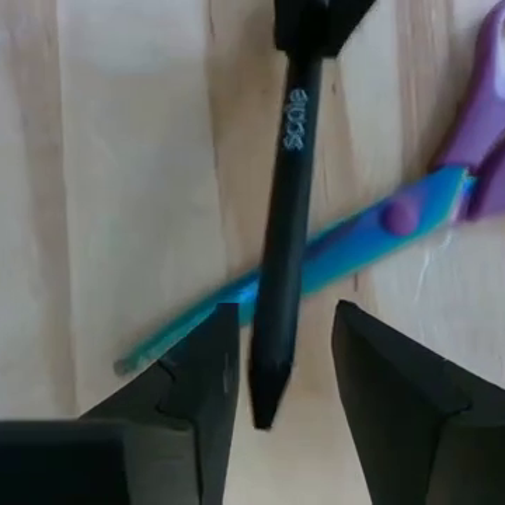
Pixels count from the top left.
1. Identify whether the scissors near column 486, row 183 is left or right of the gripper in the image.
right
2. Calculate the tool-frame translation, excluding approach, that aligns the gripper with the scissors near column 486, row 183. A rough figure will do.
6 centimetres right and 3 centimetres up
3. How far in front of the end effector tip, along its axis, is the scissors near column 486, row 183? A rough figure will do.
4 centimetres
